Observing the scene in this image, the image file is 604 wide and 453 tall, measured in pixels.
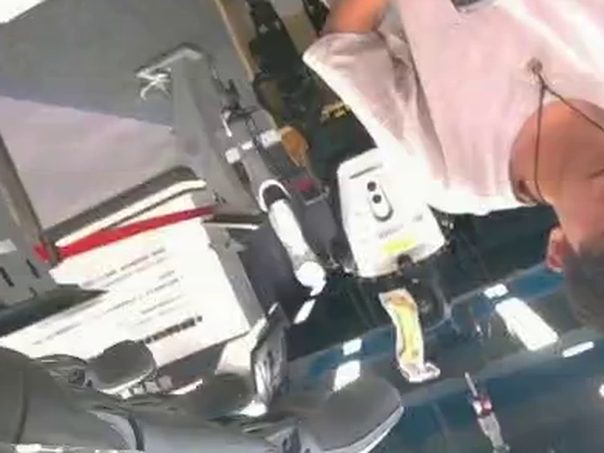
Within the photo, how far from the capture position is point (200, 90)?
11.152ft

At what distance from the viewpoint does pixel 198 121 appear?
3434mm

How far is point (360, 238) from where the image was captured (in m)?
2.152

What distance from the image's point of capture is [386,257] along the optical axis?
2.168m

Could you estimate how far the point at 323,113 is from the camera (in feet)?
7.168

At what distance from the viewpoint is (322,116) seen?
2183 millimetres
